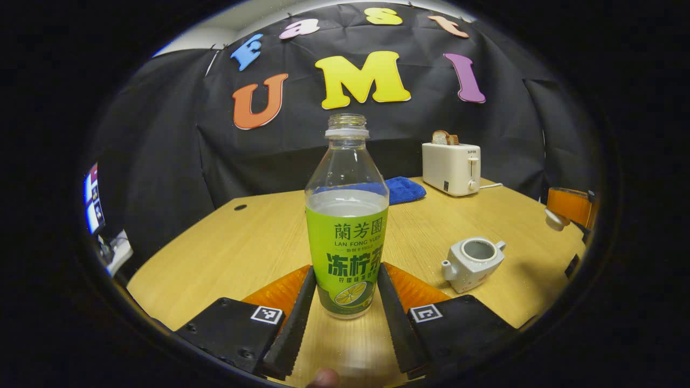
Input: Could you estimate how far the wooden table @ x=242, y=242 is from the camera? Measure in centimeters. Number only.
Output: 30.9
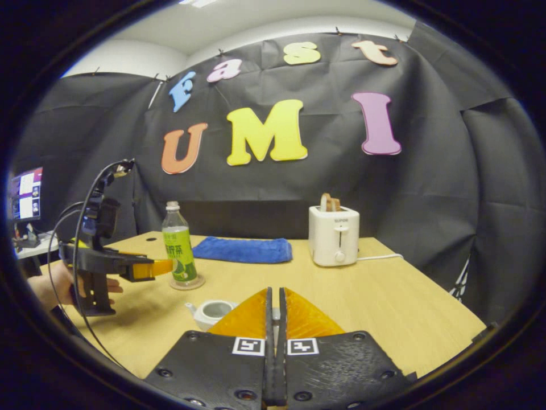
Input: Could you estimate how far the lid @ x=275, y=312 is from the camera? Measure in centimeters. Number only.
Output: 10.3
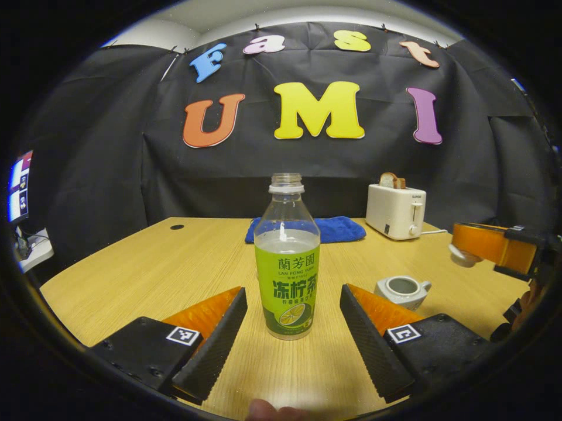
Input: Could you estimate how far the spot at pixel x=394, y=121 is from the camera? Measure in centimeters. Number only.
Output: 55.6
